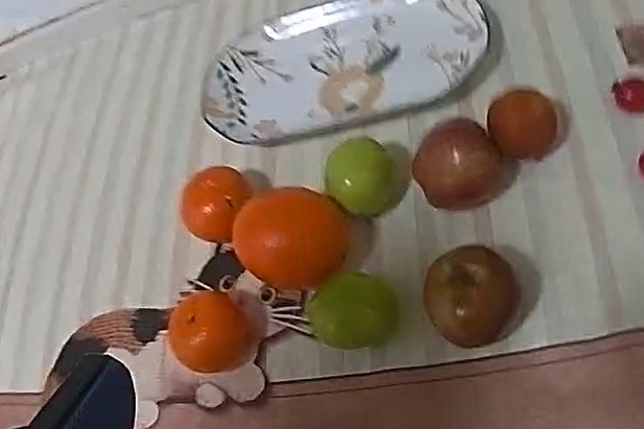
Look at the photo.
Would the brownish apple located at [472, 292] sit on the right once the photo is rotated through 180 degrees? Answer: No.
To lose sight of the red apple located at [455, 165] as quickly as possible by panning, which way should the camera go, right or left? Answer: Left.
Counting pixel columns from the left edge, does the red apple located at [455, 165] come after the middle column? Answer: Yes.
